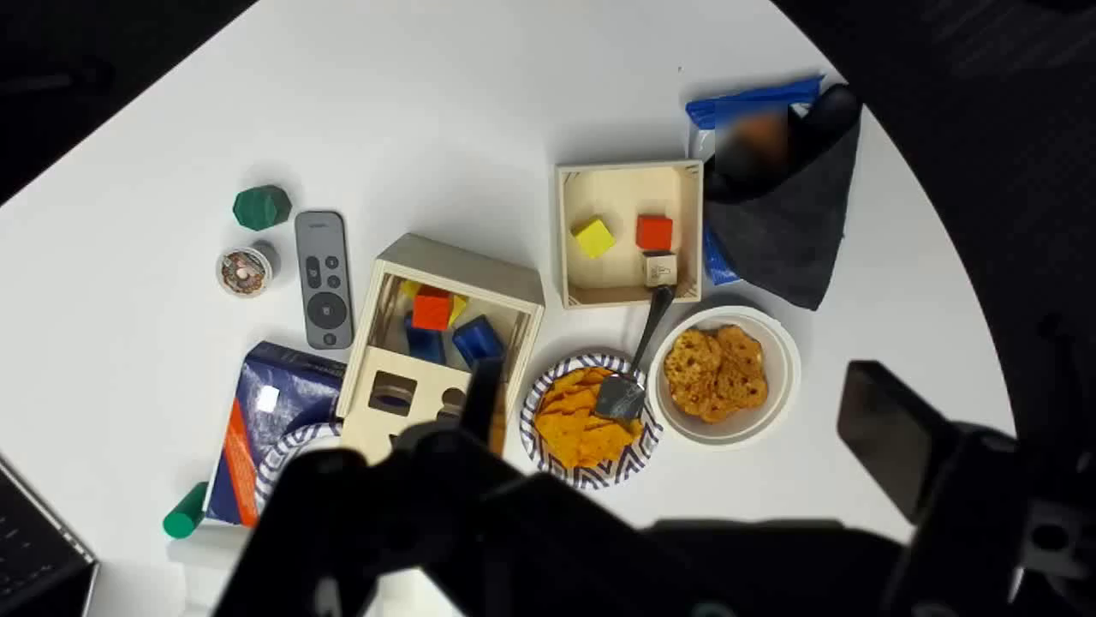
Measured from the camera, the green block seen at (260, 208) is 57.2 cm away.
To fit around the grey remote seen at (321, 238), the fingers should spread 4.7 cm.
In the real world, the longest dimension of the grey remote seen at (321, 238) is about 14.0 cm.
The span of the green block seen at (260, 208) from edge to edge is 4.8 cm.
